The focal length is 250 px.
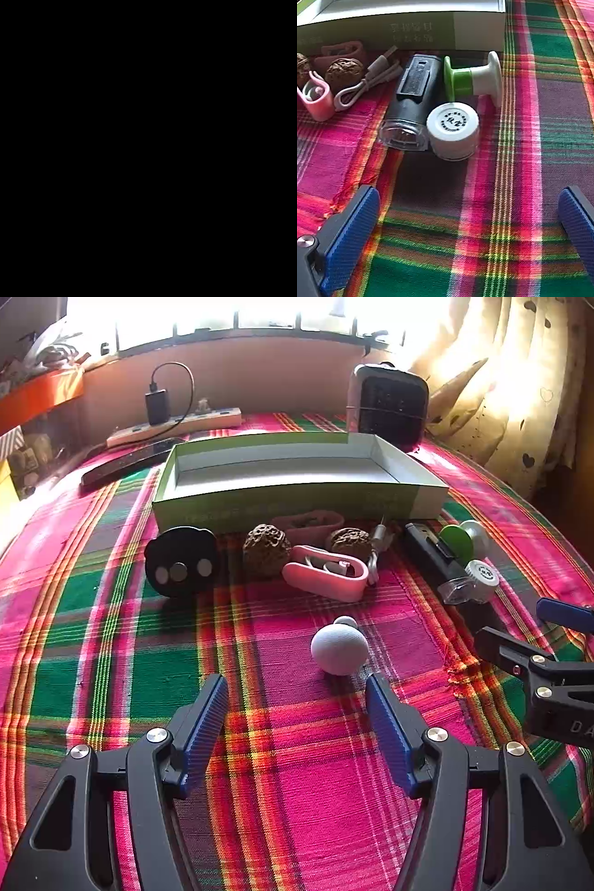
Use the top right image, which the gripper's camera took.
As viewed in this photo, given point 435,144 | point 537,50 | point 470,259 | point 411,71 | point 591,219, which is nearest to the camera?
point 591,219

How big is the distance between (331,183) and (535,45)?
185 millimetres

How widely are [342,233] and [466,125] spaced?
0.077 meters

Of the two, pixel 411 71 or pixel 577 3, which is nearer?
pixel 411 71

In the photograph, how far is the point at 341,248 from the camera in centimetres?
7.7

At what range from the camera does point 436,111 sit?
133mm

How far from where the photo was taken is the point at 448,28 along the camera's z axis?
0.174 metres

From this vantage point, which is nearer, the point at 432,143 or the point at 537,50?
the point at 432,143

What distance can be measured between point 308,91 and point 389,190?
4.15 inches

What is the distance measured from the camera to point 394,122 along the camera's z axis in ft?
0.420

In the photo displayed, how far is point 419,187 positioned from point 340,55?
125 mm

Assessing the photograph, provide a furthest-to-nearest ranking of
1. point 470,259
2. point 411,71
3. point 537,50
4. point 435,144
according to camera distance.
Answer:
point 537,50, point 411,71, point 435,144, point 470,259

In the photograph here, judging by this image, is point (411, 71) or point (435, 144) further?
point (411, 71)

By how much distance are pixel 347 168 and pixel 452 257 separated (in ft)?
0.252

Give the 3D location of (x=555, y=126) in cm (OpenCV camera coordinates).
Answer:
(6.6, -1.2, 14.2)

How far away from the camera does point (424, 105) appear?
0.450ft

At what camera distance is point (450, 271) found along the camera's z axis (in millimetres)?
104

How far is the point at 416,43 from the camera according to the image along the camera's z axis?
0.188 meters

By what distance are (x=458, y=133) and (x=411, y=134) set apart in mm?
24

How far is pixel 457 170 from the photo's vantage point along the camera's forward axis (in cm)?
13.3

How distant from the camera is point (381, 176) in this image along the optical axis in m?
0.135

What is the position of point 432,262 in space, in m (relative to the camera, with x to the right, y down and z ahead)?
(-0.007, 0.052, 0.107)

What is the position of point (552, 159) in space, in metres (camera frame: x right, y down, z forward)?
(0.058, 0.007, 0.130)
